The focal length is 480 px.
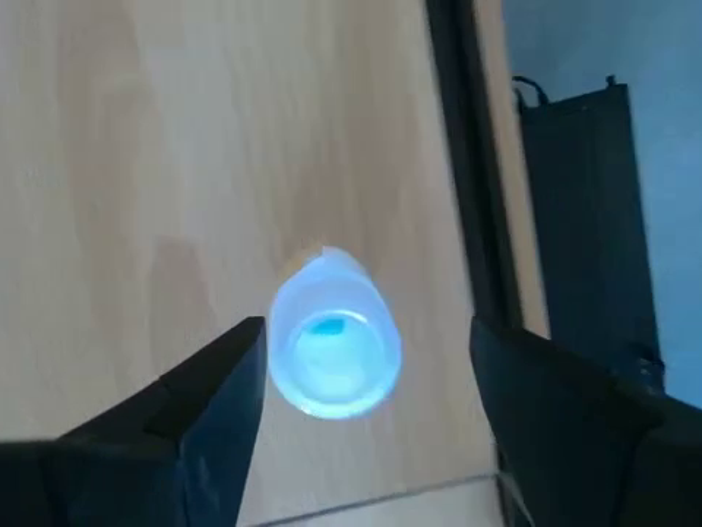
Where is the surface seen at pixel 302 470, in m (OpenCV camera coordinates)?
(-0.019, 0.079, 0.179)

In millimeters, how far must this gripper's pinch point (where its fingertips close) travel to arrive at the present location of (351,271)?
46

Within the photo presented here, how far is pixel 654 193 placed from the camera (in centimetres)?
108.3

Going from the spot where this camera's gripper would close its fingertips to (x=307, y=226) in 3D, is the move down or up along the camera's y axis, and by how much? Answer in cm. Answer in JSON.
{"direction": "up", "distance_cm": 3.0}

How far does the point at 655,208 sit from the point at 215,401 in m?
1.247

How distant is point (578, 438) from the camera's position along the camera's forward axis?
0.070m

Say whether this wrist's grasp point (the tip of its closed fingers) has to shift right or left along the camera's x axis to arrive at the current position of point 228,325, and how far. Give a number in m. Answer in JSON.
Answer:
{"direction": "left", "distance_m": 0.048}

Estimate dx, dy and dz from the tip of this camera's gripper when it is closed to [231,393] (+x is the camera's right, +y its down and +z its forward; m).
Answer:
(-0.024, 0.004, -0.033)

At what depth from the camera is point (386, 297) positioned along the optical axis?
169mm

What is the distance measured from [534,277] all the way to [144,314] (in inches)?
6.26

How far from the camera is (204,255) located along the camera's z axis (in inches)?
6.33

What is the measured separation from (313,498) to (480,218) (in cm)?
12.4

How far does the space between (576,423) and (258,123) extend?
4.95 inches

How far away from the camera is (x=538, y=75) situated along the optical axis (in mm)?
1000

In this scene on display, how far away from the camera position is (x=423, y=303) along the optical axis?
0.559 feet

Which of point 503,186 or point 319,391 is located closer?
point 319,391

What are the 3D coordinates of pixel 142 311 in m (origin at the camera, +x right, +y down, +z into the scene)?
(-0.074, 0.017, 0.163)

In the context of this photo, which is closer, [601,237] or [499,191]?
[499,191]

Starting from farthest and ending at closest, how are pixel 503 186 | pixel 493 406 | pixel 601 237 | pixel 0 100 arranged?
pixel 601 237 > pixel 503 186 > pixel 0 100 > pixel 493 406

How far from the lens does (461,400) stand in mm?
180

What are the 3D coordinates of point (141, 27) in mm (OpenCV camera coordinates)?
(-67, -76, 146)

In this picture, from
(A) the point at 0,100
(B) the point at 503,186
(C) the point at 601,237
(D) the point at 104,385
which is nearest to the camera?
(A) the point at 0,100

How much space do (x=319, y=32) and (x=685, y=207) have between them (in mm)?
1214

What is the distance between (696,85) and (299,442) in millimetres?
1238

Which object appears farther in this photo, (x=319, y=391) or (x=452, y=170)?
(x=452, y=170)

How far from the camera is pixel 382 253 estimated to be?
0.166 meters

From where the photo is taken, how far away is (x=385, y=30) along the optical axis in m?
0.151
